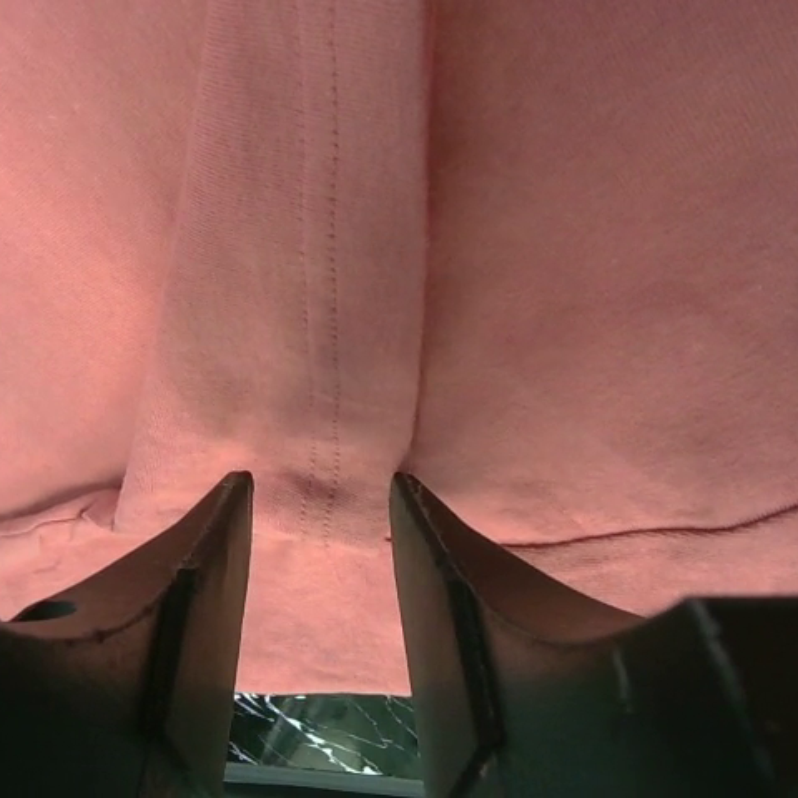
Does the end effector have to travel left to line up with the cloth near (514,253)? Answer in JSON. Answer: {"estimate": false}
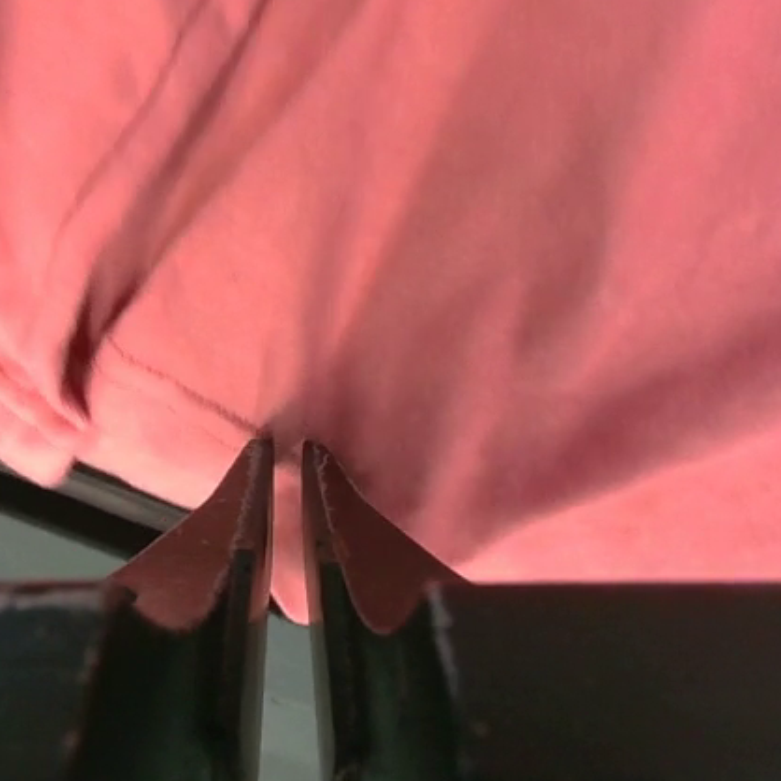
Does the end effector have to travel left to line up with the fabric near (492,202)? Answer in JSON. Answer: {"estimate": false}
